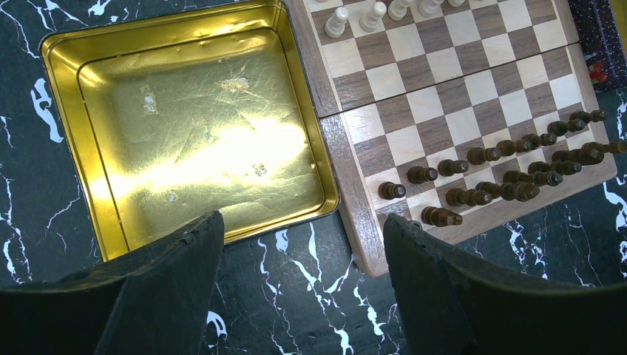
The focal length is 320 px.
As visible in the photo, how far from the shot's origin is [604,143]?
1.061 feet

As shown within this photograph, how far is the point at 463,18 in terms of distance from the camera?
296mm

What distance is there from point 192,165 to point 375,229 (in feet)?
0.538

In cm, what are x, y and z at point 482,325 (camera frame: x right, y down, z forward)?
(3.6, 3.0, 6.5)

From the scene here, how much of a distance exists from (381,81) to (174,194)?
20.1 cm

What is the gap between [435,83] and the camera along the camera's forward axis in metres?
0.288

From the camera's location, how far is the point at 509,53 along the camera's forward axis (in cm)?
30.4

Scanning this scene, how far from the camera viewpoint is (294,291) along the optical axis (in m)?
0.284

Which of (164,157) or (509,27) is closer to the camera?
(164,157)

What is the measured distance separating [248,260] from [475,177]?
0.720 feet

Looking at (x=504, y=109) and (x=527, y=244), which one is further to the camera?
(x=527, y=244)

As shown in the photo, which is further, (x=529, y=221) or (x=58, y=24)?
(x=529, y=221)

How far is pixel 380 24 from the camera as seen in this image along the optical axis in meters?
0.281

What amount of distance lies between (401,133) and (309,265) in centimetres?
14.3

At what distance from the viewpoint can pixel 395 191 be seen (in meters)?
0.252

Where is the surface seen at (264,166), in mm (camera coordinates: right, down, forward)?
(-38, -13, 278)

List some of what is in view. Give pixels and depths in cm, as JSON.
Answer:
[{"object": "gold tray", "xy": [71, 133], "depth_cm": 21.6}]

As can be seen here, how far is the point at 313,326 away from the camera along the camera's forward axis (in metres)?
0.287
